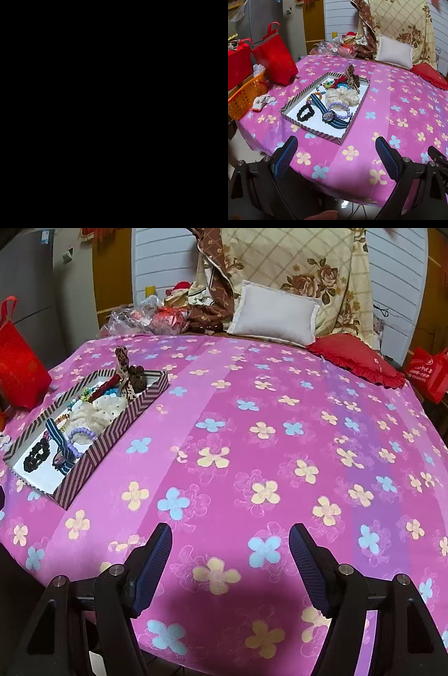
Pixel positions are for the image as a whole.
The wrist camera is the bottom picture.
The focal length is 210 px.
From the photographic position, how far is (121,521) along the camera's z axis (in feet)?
0.716

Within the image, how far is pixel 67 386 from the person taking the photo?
482 mm

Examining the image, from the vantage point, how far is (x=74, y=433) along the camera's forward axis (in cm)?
29.9

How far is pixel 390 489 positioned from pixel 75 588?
0.390 metres

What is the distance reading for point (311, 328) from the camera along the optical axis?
2.768 ft

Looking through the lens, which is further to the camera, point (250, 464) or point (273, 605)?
point (250, 464)

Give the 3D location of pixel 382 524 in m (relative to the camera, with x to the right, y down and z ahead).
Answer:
(0.219, 0.095, 0.220)

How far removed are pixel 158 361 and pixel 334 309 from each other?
36.09 inches

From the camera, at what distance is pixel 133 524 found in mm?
217

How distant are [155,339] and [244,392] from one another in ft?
1.828

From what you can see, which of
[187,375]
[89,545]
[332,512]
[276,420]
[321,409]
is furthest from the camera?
[187,375]

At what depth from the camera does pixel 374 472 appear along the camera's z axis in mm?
288

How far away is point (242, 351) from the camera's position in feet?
2.061

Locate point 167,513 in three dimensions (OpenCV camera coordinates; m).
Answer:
(-0.065, 0.070, 0.231)

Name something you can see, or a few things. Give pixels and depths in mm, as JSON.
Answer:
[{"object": "worktop", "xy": [295, 421], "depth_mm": 365}, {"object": "tray", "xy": [112, 438], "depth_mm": 298}]

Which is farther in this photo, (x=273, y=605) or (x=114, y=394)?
(x=114, y=394)

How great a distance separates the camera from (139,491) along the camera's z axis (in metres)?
0.250

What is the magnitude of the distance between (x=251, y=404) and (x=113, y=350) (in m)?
0.637
